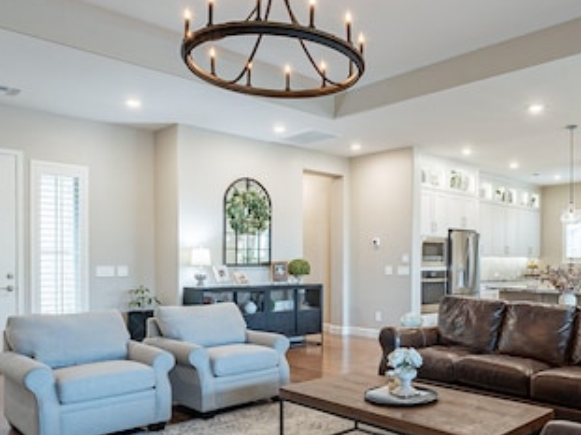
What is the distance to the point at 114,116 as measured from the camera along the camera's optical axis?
6842 millimetres

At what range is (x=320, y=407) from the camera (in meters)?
2.92

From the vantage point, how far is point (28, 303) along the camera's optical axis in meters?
6.52

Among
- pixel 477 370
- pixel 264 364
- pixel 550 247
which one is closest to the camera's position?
pixel 477 370

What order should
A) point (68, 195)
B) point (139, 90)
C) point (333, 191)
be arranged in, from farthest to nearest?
point (333, 191)
point (68, 195)
point (139, 90)

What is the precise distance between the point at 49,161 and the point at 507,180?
310 inches

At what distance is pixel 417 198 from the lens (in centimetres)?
772

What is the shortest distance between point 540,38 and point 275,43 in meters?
2.29

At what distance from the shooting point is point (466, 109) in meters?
5.72

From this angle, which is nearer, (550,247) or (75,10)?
(75,10)

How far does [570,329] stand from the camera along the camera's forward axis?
12.0ft

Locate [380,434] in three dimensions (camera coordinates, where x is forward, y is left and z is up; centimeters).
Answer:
(353, -62, -150)

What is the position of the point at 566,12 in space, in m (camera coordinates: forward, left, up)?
(4.03, -2.15, 1.58)

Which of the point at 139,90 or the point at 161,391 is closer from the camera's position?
the point at 161,391

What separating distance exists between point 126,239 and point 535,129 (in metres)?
5.36

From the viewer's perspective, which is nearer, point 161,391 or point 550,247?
point 161,391

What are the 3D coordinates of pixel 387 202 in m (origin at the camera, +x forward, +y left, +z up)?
(8.09, -1.51, 0.21)

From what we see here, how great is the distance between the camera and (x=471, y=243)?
8649 mm

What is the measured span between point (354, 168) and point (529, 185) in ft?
15.5

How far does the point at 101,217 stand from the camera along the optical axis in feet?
23.2

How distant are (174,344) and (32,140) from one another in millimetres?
3600

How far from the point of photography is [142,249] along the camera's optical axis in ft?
24.2

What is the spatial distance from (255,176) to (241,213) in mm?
575
